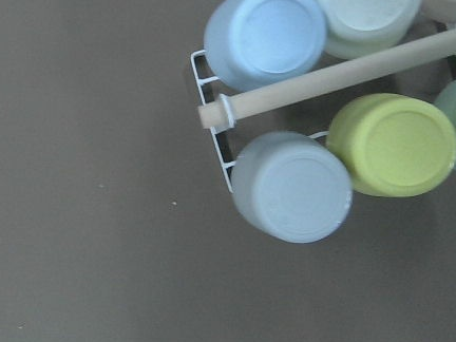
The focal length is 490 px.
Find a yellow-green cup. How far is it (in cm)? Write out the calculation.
Location: (394, 140)
Endpoints: (387, 195), (396, 95)
Size in pixels = sqrt((396 - 387)^2 + (195 - 95)^2) = 100 px
Real size: about 5.8 cm
Distance = focal length * real size / size in pixels = 490 * 5.8 / 100 = 28.4 cm
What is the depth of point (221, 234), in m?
0.44
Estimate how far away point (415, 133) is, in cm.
27.8
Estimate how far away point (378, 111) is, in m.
0.28
